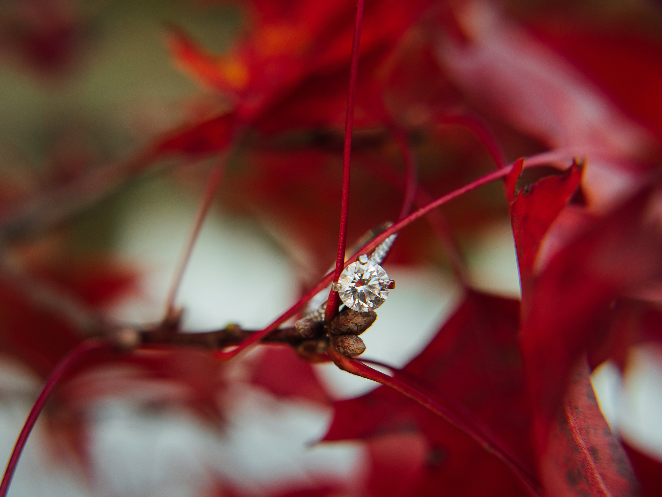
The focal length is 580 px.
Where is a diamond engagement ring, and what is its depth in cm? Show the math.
Pixel: (359, 284)
Endpoints: (313, 319), (395, 239)
Size in the image = √((395 - 313)² + (319 - 239)²) = 115 px
True size ≈ 1.2 cm
Distance from the camera = focal length × true size / size in the image = 580 × 1.2 / 115 = 6.1 cm
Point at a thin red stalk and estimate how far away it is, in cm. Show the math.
Pixel: (389, 232)
Endpoints: (218, 355), (565, 149)
Size in the image = √((565 - 218)² + (355 - 149)²) = 404 px
True size ≈ 4.6 cm
Distance from the camera = focal length × true size / size in the image = 580 × 4.6 / 404 = 6.6 cm
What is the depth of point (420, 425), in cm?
8.2
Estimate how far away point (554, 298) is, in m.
0.065
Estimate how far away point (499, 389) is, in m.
0.086
